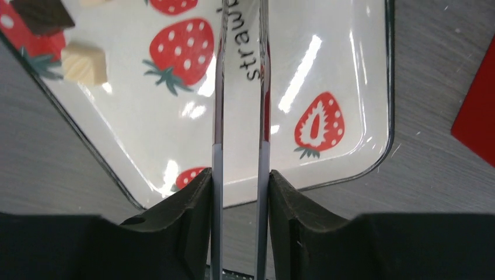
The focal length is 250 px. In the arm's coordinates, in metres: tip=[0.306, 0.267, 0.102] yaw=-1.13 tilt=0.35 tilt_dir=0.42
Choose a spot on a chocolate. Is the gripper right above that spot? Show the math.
Chocolate: pixel (44, 14)
Going straight down, the gripper lands at: (240, 113)
Error right in the picture ≈ -0.132 m
Error up in the picture ≈ 0.082 m
Picture right, in the arm's axes = (cos(yaw), sin(yaw)) = (cos(-1.13), sin(-1.13)) = (0.427, -0.904)
Picture up, in the arm's axes = (-sin(yaw), cos(yaw)) = (0.904, 0.427)
Move = error right × picture right + error up × picture up = -0.132 × (0.427, -0.904) + 0.082 × (0.904, 0.427) = (0.018, 0.154) m
New position = tip + move = (0.306, 0.267) + (0.018, 0.154) = (0.324, 0.421) m
Length of the move = √(0.018² + 0.154²) = 0.155 m
Lined up (within 0.02 m)? 0.155 ≥ 0.02, so no
